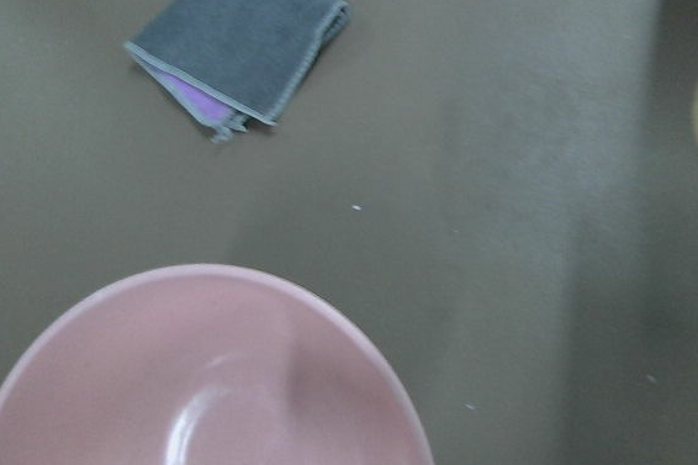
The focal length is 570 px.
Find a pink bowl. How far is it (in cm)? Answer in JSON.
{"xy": [191, 381], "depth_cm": 22.0}
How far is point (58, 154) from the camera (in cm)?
40.3
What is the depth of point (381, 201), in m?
0.349
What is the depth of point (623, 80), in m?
0.355
